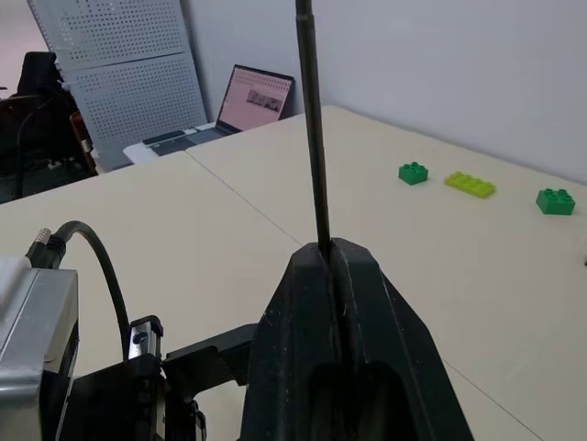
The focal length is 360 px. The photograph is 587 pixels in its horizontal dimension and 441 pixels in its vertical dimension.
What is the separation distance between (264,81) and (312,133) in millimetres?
1104

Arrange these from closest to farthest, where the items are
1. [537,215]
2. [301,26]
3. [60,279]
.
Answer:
[301,26] → [60,279] → [537,215]

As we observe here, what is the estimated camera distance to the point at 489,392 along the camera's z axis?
0.279m

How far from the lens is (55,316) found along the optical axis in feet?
0.290

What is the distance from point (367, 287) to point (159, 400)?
10.0 cm

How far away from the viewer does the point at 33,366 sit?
7.7 centimetres

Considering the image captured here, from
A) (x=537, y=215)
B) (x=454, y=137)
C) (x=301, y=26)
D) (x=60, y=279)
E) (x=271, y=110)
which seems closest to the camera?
(x=301, y=26)

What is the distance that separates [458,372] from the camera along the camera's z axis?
11.57 inches

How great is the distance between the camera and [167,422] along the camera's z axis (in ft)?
0.480

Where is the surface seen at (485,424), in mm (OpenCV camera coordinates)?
(138, 145, 259)

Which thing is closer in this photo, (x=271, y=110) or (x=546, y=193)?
(x=546, y=193)

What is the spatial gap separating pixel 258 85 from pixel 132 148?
0.471m

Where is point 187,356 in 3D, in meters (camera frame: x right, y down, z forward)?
(-0.044, 0.056, 0.150)

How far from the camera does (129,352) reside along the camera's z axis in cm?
15.1

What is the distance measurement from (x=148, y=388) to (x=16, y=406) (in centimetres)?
5.5

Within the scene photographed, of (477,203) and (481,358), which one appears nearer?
(481,358)

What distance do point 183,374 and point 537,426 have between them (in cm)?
25.5

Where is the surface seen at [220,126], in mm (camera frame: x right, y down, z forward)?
(-255, -342, 1282)

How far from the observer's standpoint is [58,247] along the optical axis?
129 mm

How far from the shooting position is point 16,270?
0.310 ft

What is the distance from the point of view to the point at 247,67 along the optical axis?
1.176 metres

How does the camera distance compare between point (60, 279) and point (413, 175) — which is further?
point (413, 175)

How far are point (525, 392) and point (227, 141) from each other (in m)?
0.666
